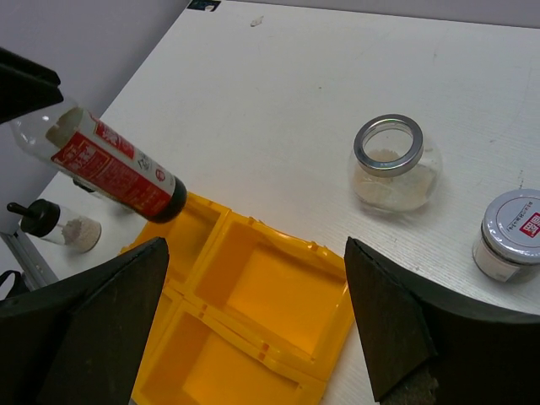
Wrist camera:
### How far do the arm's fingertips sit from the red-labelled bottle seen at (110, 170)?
about 243 mm

